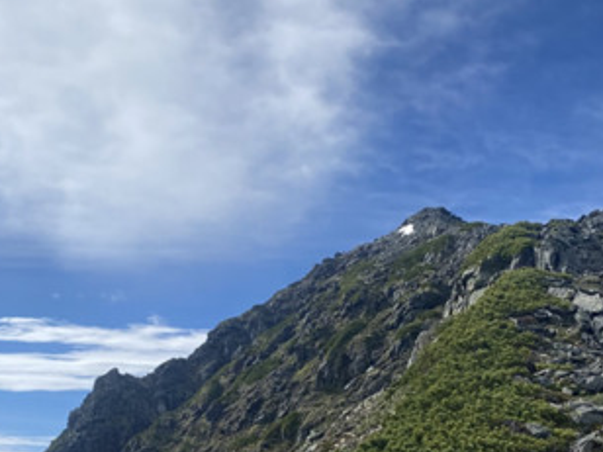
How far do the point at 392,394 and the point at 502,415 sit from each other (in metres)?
18.6

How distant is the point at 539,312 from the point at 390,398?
20.3 meters

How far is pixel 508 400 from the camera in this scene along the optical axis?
44.9m

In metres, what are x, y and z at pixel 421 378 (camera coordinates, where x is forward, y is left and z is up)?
(56.06, -12.05, -15.57)

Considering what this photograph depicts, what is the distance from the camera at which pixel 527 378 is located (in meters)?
49.7

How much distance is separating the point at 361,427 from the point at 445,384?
10033 mm

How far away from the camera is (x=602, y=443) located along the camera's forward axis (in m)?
36.9

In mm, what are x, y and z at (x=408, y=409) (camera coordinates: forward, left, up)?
(50031, -9618, -16816)

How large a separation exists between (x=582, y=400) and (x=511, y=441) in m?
9.29

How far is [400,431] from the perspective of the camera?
46196 mm

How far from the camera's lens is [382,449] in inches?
1756

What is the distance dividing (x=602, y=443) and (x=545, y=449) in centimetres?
353

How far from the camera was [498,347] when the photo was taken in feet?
185

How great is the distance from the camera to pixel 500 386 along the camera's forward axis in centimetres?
4835

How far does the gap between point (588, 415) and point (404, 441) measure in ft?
44.1

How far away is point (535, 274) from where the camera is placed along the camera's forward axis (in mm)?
80744

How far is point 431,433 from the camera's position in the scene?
143 feet

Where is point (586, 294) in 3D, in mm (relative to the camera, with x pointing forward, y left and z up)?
(68256, -33576, -8543)
